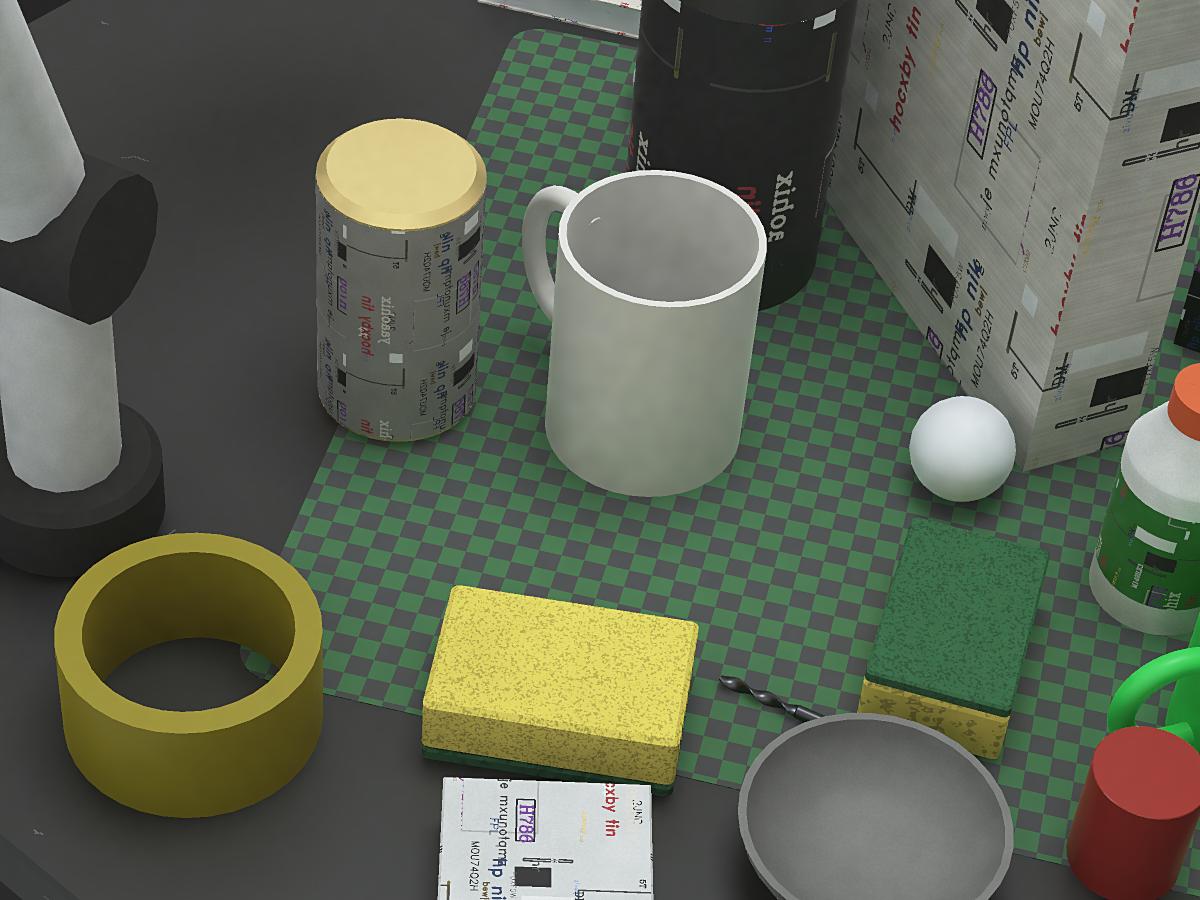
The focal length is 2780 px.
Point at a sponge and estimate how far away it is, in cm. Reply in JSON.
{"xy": [955, 633], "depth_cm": 104.3}
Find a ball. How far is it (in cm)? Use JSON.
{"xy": [962, 449], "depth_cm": 110.6}
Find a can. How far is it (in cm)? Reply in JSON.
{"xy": [399, 278], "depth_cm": 107.0}
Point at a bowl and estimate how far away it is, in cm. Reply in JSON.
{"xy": [873, 814], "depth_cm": 101.5}
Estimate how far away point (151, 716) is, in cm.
96.9
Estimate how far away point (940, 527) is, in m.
1.081
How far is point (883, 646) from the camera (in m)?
1.036
